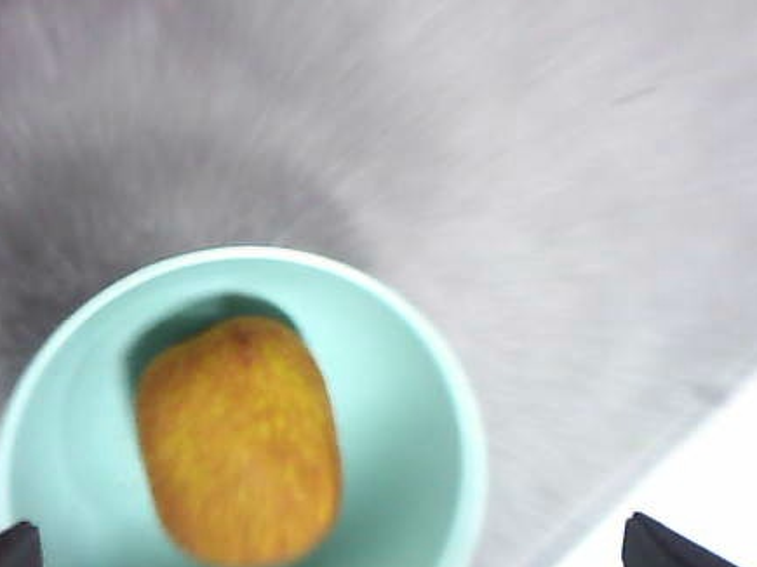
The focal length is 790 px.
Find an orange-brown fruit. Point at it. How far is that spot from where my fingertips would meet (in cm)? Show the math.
Where the fingertips would meet: at (341, 538), depth ≈ 12.3 cm
Orange-brown fruit: at (239, 444), depth ≈ 20.4 cm
Forward = object depth - fingertip depth = 20.4 - 12.3 = 8.1 cm
Right of the fingertips ≈ -2.6 cm
Down from the fingertips ≈ -0.5 cm
Straight-line distance = √(forward² + right² + down²) = √(8.1² + (-2.6)² + (-0.5)²) = 8.5 cm
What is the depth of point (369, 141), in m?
0.243
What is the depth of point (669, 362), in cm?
27.4
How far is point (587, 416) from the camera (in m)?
0.270
